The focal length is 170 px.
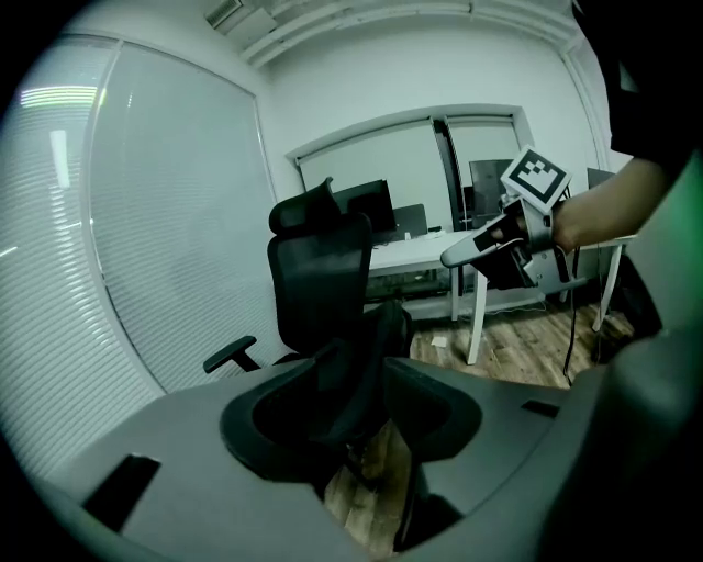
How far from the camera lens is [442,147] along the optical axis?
1225 mm

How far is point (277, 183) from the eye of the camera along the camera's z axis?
130.8 centimetres

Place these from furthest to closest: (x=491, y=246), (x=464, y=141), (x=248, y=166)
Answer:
(x=464, y=141), (x=248, y=166), (x=491, y=246)

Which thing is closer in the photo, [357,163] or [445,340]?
[445,340]

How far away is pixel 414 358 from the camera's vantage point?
1.177m

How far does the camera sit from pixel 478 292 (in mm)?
784

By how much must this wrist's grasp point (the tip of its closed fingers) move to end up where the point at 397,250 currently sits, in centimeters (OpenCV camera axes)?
(29.0, -23.3, 94.4)

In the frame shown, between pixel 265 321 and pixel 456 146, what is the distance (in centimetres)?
222.0

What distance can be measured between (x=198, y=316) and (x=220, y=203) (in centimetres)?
66.3

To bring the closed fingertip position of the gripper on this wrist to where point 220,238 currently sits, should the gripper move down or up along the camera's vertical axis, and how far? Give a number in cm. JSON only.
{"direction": "up", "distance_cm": 28.2}

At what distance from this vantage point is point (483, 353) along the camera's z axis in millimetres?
991

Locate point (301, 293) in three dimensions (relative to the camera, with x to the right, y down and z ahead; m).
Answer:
(-0.207, 0.064, 0.671)

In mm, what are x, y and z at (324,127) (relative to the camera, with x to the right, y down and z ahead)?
(-252, -1417, 1233)

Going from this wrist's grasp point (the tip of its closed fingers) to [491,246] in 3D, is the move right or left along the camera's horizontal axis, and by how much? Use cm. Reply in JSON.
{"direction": "right", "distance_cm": 15.9}

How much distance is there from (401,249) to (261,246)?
98.0cm

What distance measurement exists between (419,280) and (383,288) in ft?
1.663

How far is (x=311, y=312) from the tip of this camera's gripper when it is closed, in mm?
578

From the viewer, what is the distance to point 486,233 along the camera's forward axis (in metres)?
0.162

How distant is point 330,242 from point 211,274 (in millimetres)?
692

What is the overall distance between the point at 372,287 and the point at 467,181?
1725 millimetres

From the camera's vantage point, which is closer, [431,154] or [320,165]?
[431,154]

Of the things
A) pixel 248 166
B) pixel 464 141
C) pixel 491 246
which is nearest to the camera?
pixel 491 246

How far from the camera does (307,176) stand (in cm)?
160.4

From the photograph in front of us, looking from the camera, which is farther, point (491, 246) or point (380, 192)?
point (380, 192)

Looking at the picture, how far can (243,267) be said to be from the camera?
0.943m

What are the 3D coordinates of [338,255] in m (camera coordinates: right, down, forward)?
(-0.043, -0.080, 0.568)

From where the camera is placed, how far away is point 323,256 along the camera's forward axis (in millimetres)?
605
